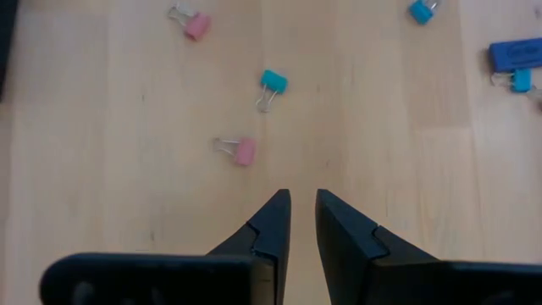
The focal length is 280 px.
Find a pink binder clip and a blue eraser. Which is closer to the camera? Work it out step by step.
Pink binder clip: at (243, 155), depth: about 16.1 cm
Blue eraser: at (514, 55), depth: about 18.8 cm
Comparison: 16.1 < 18.8
Answer: pink binder clip
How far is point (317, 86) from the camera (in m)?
0.174
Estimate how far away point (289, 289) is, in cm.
15.5
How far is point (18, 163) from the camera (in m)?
0.147
